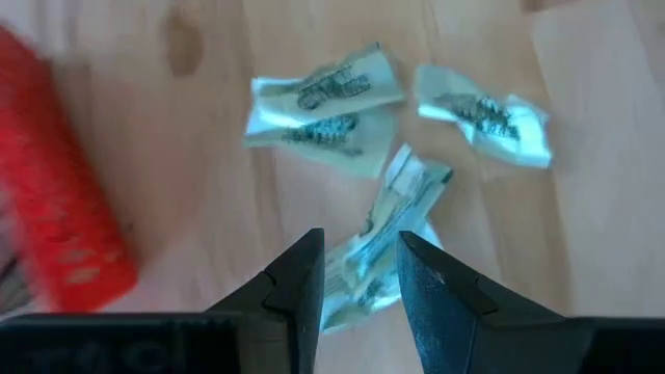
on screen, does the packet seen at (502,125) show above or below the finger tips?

above

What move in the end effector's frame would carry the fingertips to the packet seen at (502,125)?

right: 5.8 centimetres / up: 3.4 centimetres / forward: 4.2 centimetres

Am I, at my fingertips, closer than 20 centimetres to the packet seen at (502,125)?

yes

